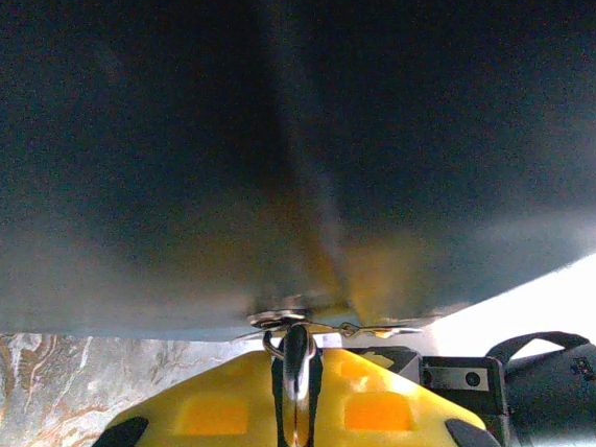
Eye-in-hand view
* **farther object (point 578,287 | point 87,440):** point 578,287
* **which nearer point 487,379 vs point 54,380:** point 54,380
* **point-to-point distance point 487,379–point 54,380 (inches):** 6.5
* **foreground pick, point 241,395 vs point 108,395:** point 241,395
